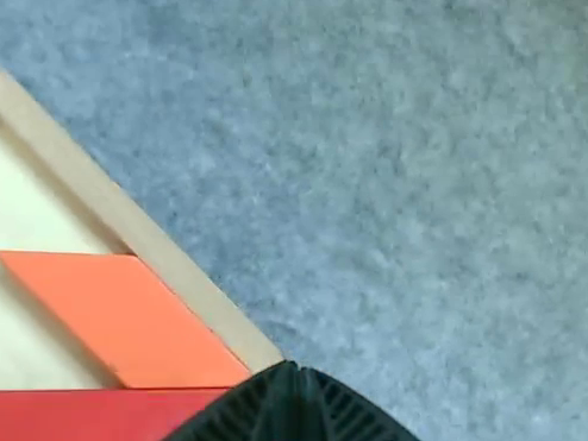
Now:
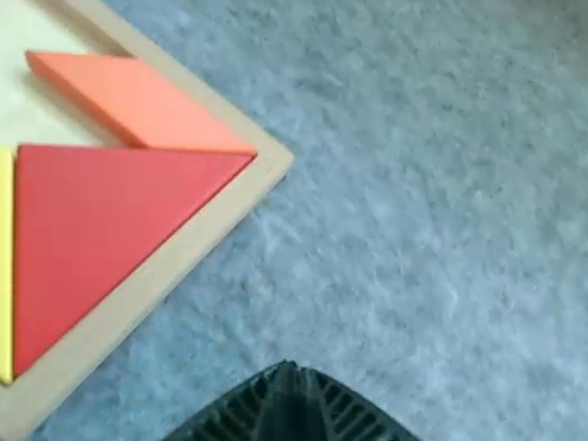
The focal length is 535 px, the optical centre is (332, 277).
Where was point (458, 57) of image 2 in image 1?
[555, 198]
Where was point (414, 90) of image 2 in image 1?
[485, 255]
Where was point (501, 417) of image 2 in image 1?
out of view
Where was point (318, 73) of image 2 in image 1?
[363, 236]
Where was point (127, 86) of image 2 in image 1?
[112, 296]
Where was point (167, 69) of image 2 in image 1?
[166, 264]
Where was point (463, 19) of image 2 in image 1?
[574, 137]
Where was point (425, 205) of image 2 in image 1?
[466, 426]
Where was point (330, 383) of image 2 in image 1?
on the gripper
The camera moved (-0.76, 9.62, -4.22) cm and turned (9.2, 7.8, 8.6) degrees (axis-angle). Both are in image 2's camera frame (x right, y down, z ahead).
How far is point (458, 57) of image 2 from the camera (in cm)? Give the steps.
Match in image 1: (555, 198)
Lens distortion: small
With the camera's turn undone = (555, 198) rotated by (-9.2, -7.8, -8.6) degrees = (464, 261)
Parallax in y = 261 − 57 = 204 px
Pixels from centre = 261 − 277 = -16 px
Depth = (focal length × move down − pixels from centre × move ahead) ÷ parallax = (535 × 9.62 − (-16) × (-4.22)) ÷ 204 = (5146.7 − 67.52) ÷ 204 = 5079.18 ÷ 204 = 24.9 cm
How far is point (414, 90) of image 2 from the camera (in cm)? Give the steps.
Match in image 1: (485, 255)
Lens distortion: small
With the camera's turn undone = (485, 255) rotated by (-9.2, -7.8, -8.6) degrees = (411, 324)
Parallax in y = 324 − 90 = 234 px
Pixels from centre = 324 − 277 = 47 px
Depth = (focal length × move down − pixels from centre × move ahead) ÷ parallax = (535 × 9.62 − 47 × (-4.22)) ÷ 234 = (5146.7 − (-198.34)) ÷ 234 = 5345.04 ÷ 234 = 22.8 cm
